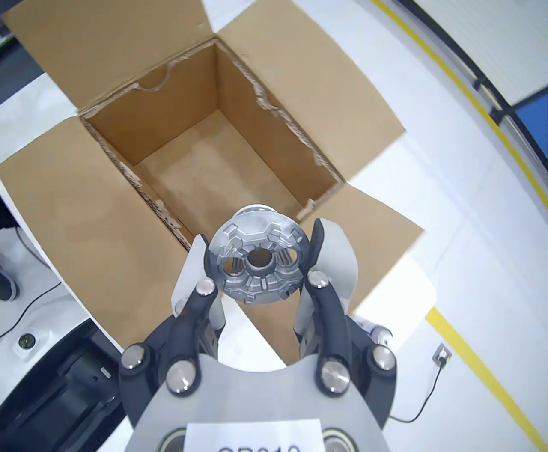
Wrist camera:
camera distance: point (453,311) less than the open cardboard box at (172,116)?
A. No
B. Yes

A.

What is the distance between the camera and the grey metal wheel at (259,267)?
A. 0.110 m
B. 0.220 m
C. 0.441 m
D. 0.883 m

A.

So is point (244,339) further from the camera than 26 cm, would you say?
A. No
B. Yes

B.

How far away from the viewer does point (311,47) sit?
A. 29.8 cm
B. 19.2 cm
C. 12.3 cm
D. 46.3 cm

A.

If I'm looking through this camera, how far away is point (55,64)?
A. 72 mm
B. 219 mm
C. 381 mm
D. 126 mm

B.

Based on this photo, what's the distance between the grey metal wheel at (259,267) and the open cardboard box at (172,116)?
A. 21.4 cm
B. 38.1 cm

B.

